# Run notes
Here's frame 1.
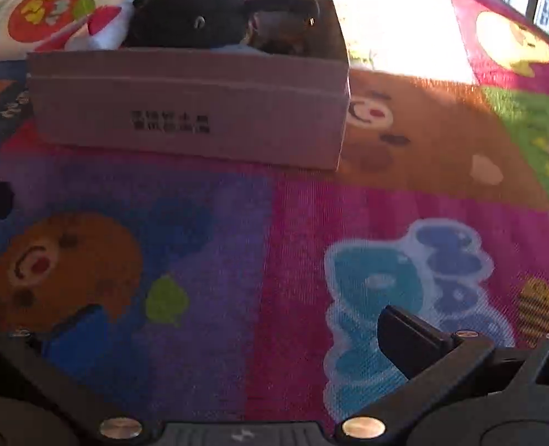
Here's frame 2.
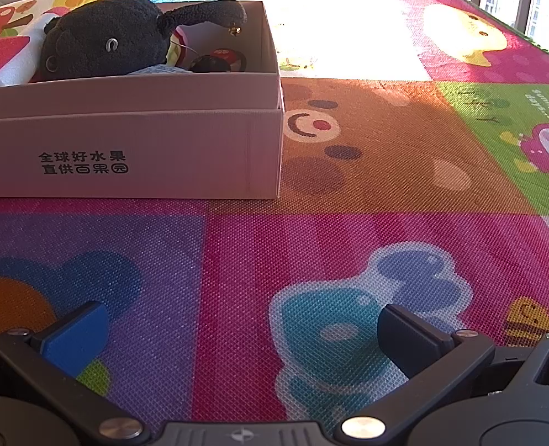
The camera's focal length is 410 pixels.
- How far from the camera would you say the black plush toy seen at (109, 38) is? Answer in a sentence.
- Judging by eye, the black plush toy seen at (109, 38) is 21.5 cm from the camera.
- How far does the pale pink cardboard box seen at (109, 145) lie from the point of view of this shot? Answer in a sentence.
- The range from the camera to the pale pink cardboard box seen at (109, 145) is 18.7 cm.
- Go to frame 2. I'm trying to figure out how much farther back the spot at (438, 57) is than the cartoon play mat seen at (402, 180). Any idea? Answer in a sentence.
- Subtracting the depth of the cartoon play mat seen at (402, 180) from that of the spot at (438, 57) gives 15.2 cm.
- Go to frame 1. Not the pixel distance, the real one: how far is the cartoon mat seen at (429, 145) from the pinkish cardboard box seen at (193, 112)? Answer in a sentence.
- The real-world distance between the cartoon mat seen at (429, 145) and the pinkish cardboard box seen at (193, 112) is approximately 16.6 cm.
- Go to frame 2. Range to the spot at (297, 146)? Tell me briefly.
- The depth of the spot at (297, 146) is 25.7 cm.
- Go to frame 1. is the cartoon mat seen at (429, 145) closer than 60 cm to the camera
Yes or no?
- yes
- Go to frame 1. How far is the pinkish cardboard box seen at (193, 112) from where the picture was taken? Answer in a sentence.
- The distance between the lens and the pinkish cardboard box seen at (193, 112) is 22.6 cm.
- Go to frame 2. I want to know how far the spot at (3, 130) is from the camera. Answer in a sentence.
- Relative to the camera, the spot at (3, 130) sits at a depth of 17.6 cm.
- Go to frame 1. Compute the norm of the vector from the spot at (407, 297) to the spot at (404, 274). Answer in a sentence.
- The distance separating the spot at (407, 297) and the spot at (404, 274) is roughly 1.4 cm.
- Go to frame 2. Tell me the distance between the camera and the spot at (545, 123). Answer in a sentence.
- The range from the camera to the spot at (545, 123) is 30.2 cm.
